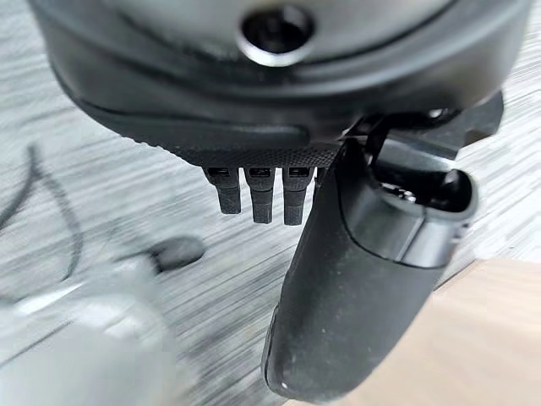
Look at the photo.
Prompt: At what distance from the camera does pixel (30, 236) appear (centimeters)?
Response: Looks like 46.8 centimeters.

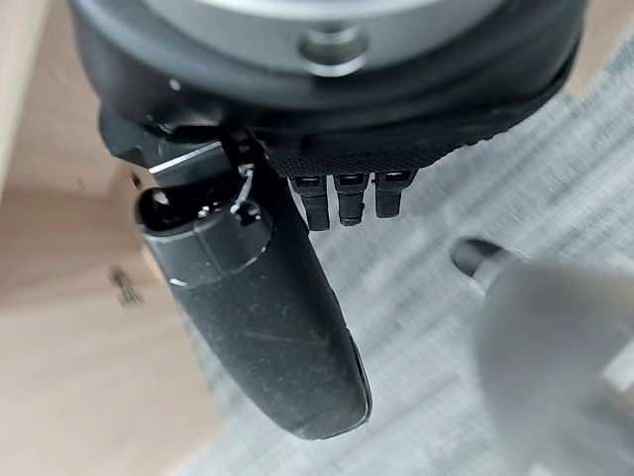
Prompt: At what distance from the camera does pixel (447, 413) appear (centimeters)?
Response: Looks like 56.5 centimeters.

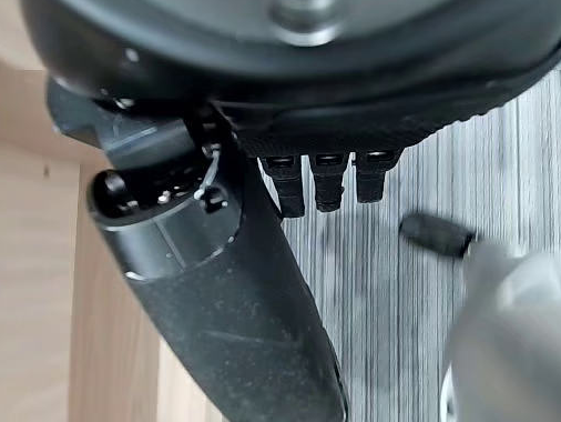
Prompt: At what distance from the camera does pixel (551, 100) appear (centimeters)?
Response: Looks like 54.1 centimeters.

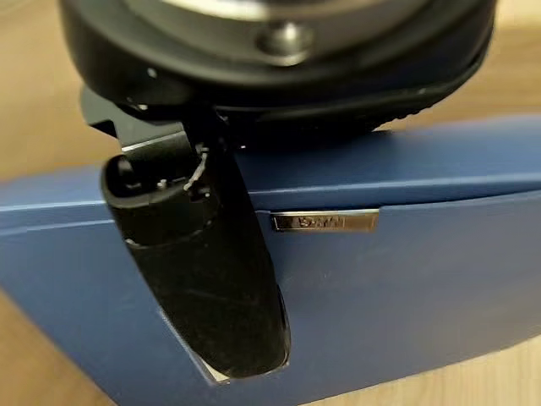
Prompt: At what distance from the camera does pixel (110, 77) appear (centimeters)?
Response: Looks like 4.8 centimeters.

